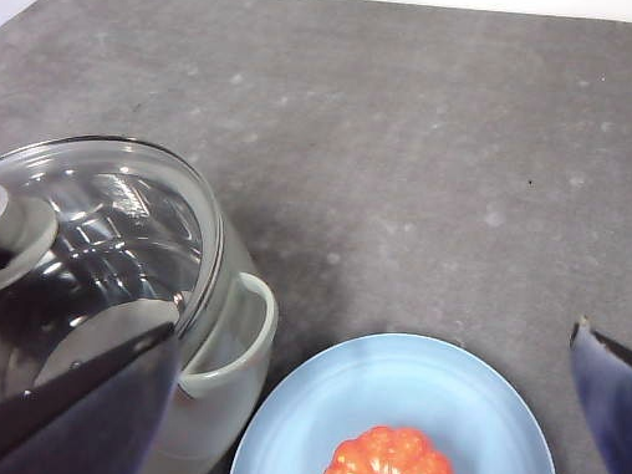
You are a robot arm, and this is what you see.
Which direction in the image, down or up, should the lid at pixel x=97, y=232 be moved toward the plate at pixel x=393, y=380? down
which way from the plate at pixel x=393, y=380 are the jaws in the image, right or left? left
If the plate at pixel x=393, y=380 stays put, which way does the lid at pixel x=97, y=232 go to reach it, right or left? right
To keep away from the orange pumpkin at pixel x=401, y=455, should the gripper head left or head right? left
